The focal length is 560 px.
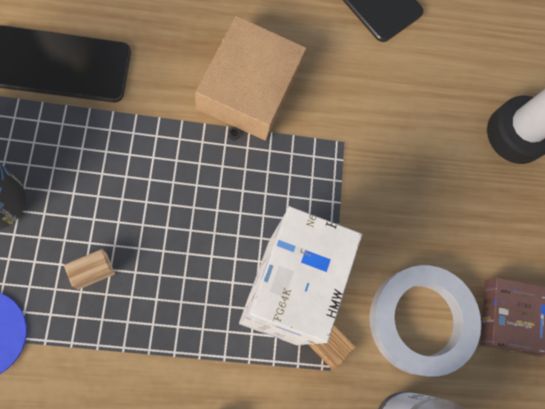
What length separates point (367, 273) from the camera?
0.62m

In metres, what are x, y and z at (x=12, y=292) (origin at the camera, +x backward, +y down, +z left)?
(-0.567, 0.089, 0.264)

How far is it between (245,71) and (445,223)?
0.29 metres

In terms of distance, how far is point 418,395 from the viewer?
0.54 m

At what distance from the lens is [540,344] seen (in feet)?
1.94

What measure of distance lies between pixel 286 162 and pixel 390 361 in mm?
246

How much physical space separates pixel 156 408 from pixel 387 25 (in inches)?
20.37

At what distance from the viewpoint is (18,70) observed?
0.62 meters

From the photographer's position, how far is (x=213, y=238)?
0.60m

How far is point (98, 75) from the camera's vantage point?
2.071ft

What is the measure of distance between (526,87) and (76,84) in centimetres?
54.7

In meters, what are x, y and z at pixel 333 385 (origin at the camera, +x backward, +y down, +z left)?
(-0.582, 0.190, -0.064)

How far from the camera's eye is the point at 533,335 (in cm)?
59.3

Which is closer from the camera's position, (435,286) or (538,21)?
(435,286)

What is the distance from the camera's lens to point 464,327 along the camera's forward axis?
59.0cm

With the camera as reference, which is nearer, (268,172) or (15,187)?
(15,187)

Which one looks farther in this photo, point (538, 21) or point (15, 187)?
point (538, 21)

